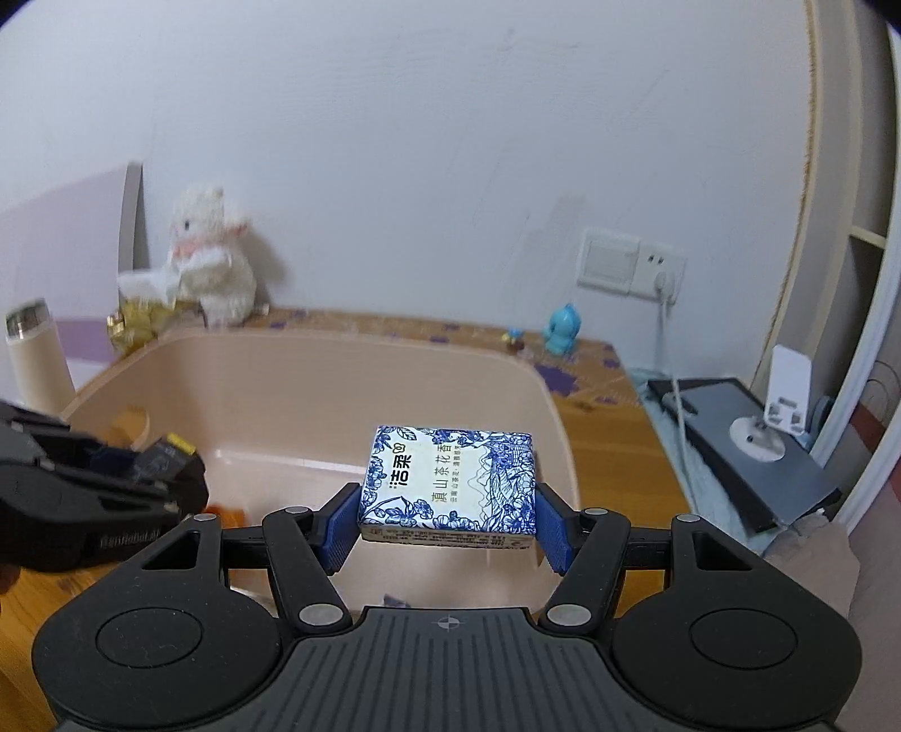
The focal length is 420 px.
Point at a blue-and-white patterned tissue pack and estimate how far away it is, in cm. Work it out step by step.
Location: (451, 485)
Edges: (362, 483), (535, 492)
Apparent size = √((535 - 362)² + (492 - 483)²) = 173 px
True size ≈ 5.5 cm
Depth = focal length × true size / apparent size = 420 × 5.5 / 173 = 13.4 cm
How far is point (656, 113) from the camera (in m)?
0.446
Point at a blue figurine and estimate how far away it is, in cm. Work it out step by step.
Location: (563, 330)
Edges: (553, 355), (570, 303)
Apparent size = √((570 - 553)² + (355 - 303)²) = 55 px
True size ≈ 7.7 cm
Depth = focal length × true size / apparent size = 420 × 7.7 / 55 = 58.8 cm
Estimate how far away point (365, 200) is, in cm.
56.6
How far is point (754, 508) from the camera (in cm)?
39.1
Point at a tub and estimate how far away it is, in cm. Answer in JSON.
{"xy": [315, 389], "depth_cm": 30.9}
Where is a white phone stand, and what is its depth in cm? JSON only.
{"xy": [783, 406], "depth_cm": 40.4}
